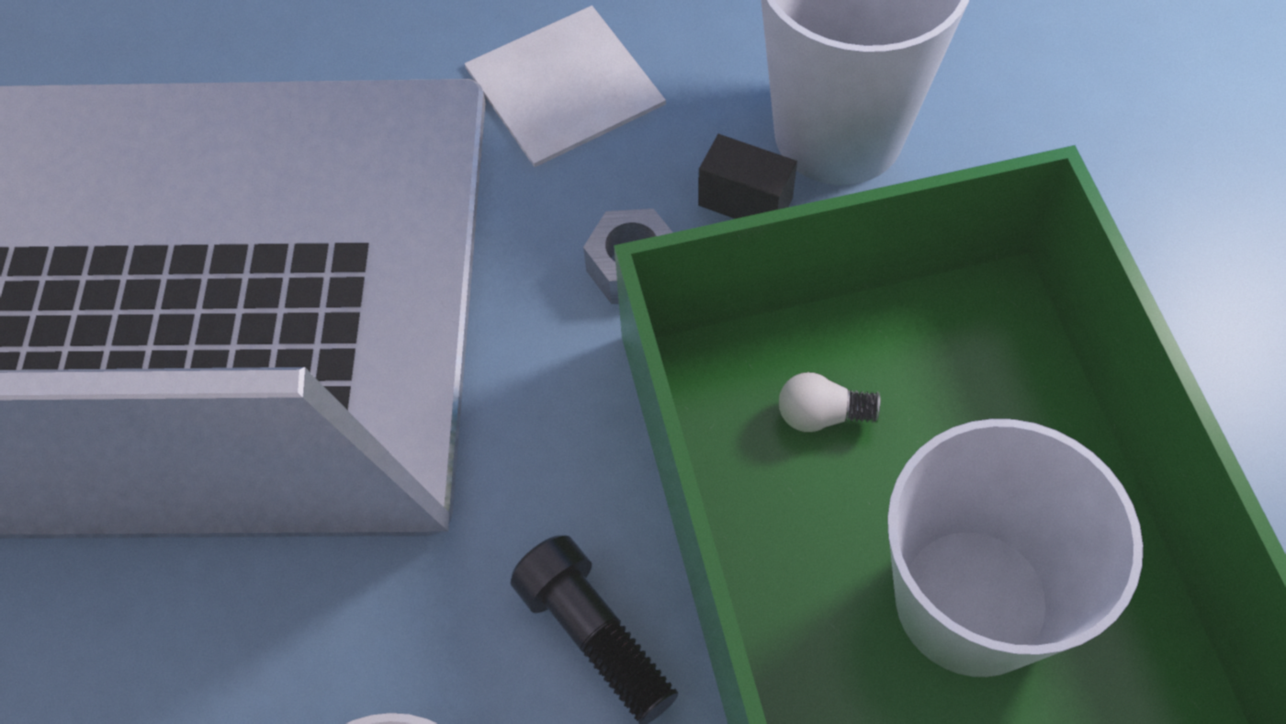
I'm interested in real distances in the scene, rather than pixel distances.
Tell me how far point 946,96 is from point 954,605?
0.886 ft

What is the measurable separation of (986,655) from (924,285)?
0.658 ft

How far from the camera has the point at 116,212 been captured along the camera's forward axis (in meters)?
0.63

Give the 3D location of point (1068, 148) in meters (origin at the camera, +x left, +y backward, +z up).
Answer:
(-0.179, -0.551, 0.090)

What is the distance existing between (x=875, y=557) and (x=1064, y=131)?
0.25 meters

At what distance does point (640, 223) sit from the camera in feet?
1.99

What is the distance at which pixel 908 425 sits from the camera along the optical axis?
1.871 feet

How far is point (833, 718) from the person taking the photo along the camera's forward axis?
51.0cm

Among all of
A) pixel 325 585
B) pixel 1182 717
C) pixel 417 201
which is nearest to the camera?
pixel 1182 717

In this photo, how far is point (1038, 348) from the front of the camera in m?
0.59

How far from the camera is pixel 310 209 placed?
0.62 m

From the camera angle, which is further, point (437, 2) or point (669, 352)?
point (437, 2)

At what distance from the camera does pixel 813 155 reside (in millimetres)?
620

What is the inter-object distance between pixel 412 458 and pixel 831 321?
0.648 feet

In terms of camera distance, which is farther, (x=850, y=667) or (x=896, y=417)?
(x=896, y=417)

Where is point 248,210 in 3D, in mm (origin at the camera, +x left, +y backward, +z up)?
(188, -625, 72)

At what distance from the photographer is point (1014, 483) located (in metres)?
0.51
